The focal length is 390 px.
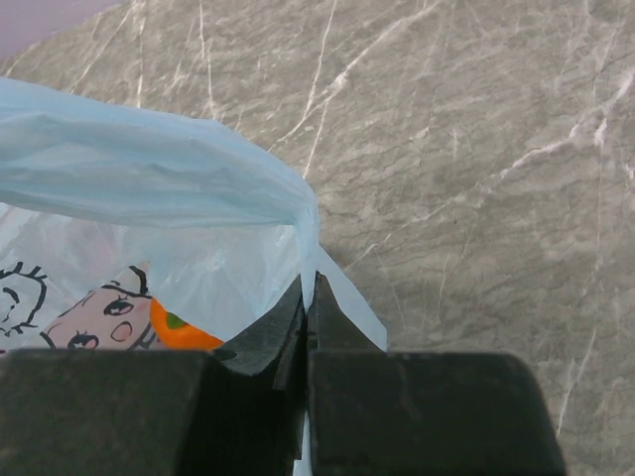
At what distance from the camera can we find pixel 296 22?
41.6 centimetres

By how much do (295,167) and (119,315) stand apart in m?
0.197

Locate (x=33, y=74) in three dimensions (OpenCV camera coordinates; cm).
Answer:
(-46.9, -25.9, 61.9)

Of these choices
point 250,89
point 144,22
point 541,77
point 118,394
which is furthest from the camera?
point 144,22

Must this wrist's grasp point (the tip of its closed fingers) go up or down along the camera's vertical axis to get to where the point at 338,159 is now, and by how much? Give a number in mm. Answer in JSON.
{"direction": "up", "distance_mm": 85}

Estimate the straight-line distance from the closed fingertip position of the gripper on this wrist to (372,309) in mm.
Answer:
145

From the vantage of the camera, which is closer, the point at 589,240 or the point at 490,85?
the point at 589,240

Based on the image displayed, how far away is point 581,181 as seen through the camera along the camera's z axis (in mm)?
258

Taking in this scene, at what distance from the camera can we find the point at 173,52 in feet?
1.599

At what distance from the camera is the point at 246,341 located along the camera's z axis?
0.084m

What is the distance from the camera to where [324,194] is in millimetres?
333

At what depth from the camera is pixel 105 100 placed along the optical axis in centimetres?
51.3

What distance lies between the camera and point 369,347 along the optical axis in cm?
8.2

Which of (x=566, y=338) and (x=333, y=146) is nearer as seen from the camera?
(x=566, y=338)

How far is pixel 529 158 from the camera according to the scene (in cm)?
27.6

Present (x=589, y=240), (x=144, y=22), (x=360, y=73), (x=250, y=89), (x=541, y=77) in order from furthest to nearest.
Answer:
(x=144, y=22), (x=250, y=89), (x=360, y=73), (x=541, y=77), (x=589, y=240)

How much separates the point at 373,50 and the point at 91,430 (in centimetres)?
38.8

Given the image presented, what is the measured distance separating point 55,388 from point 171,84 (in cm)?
50.5

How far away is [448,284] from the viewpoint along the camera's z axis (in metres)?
0.270

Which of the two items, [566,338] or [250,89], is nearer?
[566,338]

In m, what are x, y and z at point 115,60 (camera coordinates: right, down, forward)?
(-0.291, -0.243, 0.535)

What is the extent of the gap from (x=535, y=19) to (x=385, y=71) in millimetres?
124

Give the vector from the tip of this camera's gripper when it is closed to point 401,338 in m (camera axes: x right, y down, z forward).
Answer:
(0.058, 0.053, 0.121)

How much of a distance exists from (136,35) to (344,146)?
1.296 feet

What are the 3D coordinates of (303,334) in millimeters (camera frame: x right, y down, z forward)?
(-5, 24, 96)

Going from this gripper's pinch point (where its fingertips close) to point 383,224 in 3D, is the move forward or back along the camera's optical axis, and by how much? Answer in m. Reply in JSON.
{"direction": "forward", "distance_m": 0.154}

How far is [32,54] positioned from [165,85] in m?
0.363
